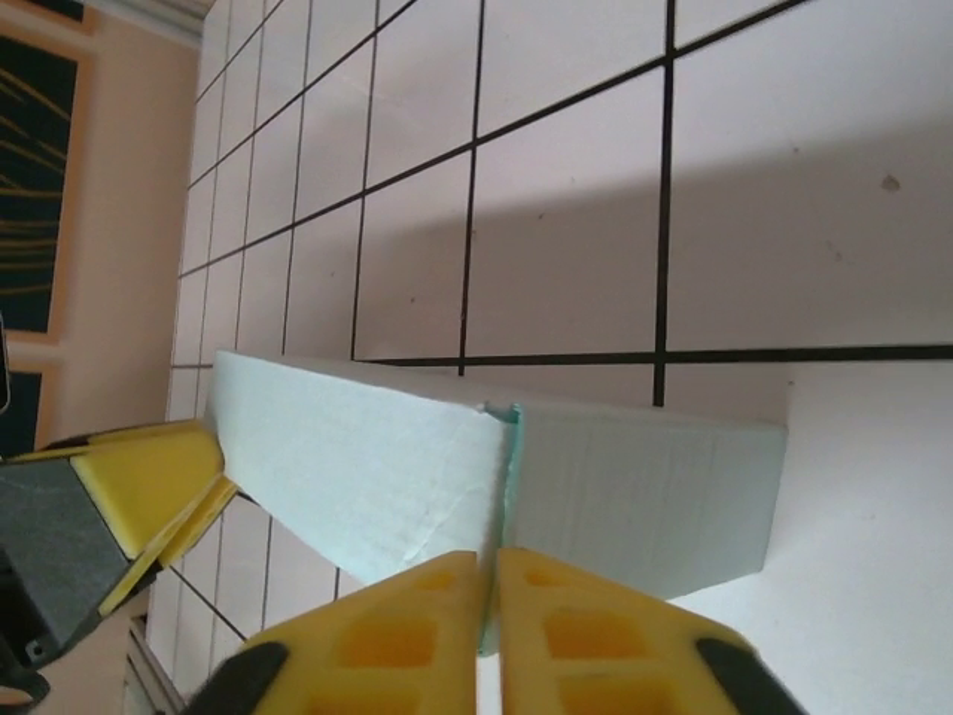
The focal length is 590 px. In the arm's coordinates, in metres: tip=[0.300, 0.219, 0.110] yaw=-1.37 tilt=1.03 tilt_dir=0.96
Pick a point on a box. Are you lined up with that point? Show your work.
Box: pixel (642, 492)
Where the gripper would land if lowered vertically: (655, 555)
Error right in the image ≈ 0.007 m, ignoring height (the point only appears left of the landing spot because of the viewpoint)
Error up in the image ≈ 0.014 m
Image right, in the arm's axes = (cos(yaw), sin(yaw)) = (cos(-1.37), sin(-1.37)) = (0.199, -0.980)
Image up, in the arm's axes = (-sin(yaw), cos(yaw)) = (0.980, 0.199)
Move = error right · image right + error up · image up = 0.007 · (0.199, -0.980) + 0.014 · (0.980, 0.199) = (0.015, -0.004) m
Goal = tip + move = (0.300, 0.219) + (0.015, -0.004) = (0.315, 0.215) m
Length of the move = √(0.015² + (-0.004)²) = 0.016 m
Lined up (within 0.02 m)? 0.016 < 0.02, so yes
